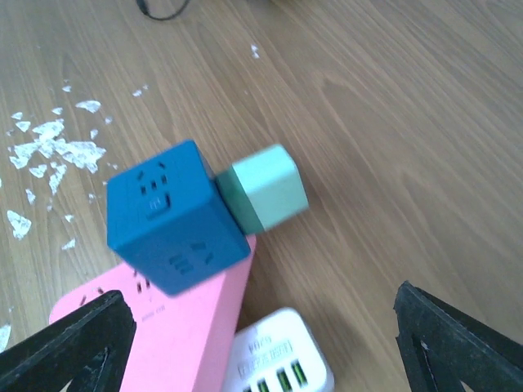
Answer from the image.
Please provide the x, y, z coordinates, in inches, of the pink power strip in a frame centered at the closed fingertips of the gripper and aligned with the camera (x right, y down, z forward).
(-1.7, 1.7, 3.1)
